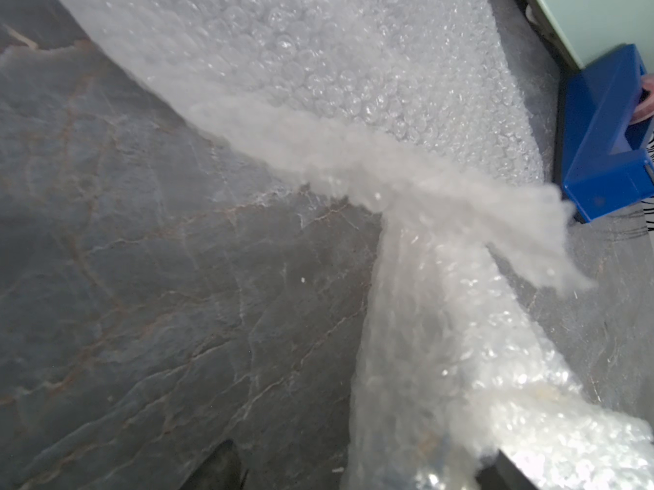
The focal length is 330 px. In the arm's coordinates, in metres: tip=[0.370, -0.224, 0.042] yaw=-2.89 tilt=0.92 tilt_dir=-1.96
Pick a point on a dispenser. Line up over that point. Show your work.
Dispenser: pixel (603, 135)
Where the gripper would land: (354, 448)
Gap right in the picture ≈ 0.260 m
Gap up in the picture ≈ 0.190 m
Picture right, in the arm's axes = (cos(yaw), sin(yaw)) = (cos(-2.89), sin(-2.89)) = (-0.969, -0.249)
Picture up, in the arm's axes = (-sin(yaw), cos(yaw)) = (0.249, -0.969)
Move = gap right × picture right + gap up × picture up = 0.260 × (-0.969, -0.249) + 0.190 × (0.249, -0.969) = (-0.205, -0.249) m
Goal = tip + move = (0.370, -0.224) + (-0.205, -0.249) = (0.165, -0.473) m
Length of the move = √((-0.205)² + (-0.249)²) = 0.323 m
Lined up before the move (within 0.02 m)? 0.323 ≥ 0.02, so no
